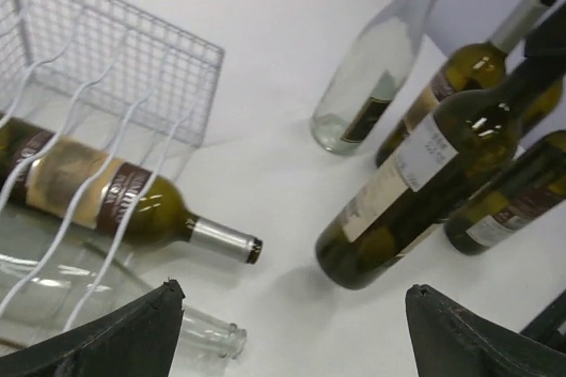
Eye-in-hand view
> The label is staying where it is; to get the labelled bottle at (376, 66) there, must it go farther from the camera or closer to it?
Closer
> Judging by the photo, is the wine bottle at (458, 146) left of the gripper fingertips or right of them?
Right
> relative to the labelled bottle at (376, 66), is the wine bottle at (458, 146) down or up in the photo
Down
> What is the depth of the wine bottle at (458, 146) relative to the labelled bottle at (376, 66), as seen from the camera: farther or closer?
Closer
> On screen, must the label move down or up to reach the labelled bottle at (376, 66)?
Up
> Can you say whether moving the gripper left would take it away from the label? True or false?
True
